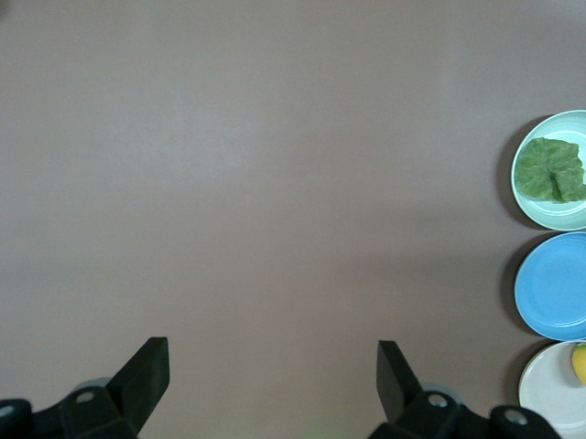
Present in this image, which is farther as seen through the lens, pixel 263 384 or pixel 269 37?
pixel 263 384

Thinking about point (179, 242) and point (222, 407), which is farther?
point (222, 407)

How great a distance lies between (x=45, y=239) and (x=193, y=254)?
27.9 centimetres

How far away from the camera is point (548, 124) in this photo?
23.03 inches

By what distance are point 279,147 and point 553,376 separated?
26.03 inches

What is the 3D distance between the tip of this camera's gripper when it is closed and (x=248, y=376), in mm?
569

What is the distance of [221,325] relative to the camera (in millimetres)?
665

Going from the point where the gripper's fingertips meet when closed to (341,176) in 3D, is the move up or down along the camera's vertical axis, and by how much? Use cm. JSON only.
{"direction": "up", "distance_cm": 14.5}

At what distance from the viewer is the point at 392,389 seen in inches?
4.90

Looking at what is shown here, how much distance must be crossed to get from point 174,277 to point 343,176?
35.9 cm

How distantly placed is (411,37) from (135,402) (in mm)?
645

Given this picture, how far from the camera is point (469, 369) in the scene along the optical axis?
2.178 feet

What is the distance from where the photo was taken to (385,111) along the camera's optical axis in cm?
60.3

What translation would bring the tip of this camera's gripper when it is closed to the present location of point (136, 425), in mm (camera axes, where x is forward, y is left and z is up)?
(-37, 47, -11)

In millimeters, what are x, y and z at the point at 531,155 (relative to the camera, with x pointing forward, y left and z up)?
(597, -399, 115)

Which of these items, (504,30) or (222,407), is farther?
(222,407)

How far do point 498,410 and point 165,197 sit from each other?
2.027 ft

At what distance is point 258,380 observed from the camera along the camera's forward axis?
679 mm

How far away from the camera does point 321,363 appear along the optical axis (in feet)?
2.198

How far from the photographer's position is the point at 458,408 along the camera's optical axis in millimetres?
103

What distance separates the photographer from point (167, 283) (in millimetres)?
657

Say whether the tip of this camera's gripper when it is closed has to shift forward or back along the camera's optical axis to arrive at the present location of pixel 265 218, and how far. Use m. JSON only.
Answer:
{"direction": "forward", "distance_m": 0.470}

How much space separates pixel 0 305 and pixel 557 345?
1.041m

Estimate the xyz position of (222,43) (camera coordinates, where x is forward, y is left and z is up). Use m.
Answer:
(0.596, 0.123, 0.305)

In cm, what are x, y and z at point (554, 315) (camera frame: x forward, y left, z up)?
(64.0, -47.1, -16.7)
